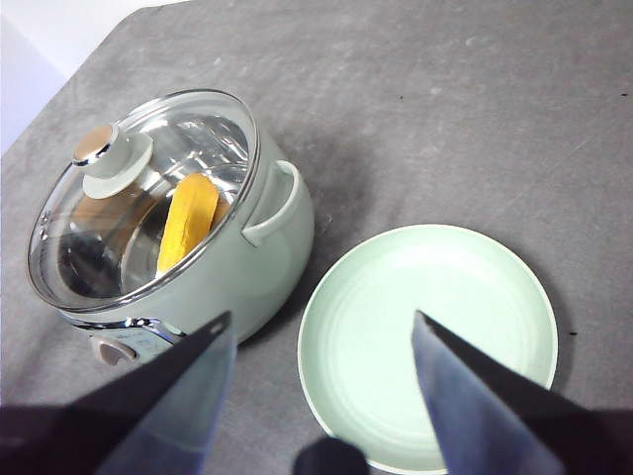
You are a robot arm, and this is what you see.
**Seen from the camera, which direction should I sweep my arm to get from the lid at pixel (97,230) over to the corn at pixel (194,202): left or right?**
Right

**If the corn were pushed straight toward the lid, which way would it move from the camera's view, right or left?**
Left

